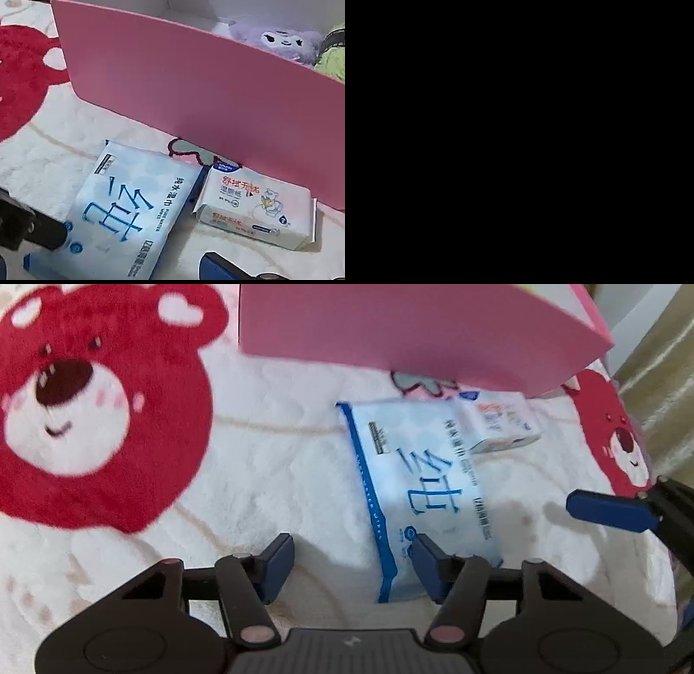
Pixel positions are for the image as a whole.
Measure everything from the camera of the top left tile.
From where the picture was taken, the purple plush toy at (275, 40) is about 13.3 in away.
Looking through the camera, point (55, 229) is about 7.4 in away.
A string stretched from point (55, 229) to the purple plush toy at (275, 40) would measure 10.8 in.
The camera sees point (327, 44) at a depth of 12.3 in.
